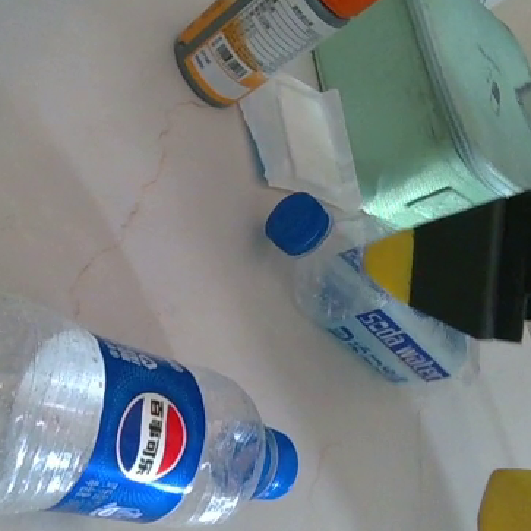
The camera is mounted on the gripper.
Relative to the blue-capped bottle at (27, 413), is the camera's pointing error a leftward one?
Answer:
no
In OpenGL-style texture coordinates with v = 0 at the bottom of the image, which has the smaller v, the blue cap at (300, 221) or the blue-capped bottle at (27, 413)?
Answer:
the blue-capped bottle
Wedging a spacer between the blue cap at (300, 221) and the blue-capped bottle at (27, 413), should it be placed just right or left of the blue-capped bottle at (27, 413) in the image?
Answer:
right
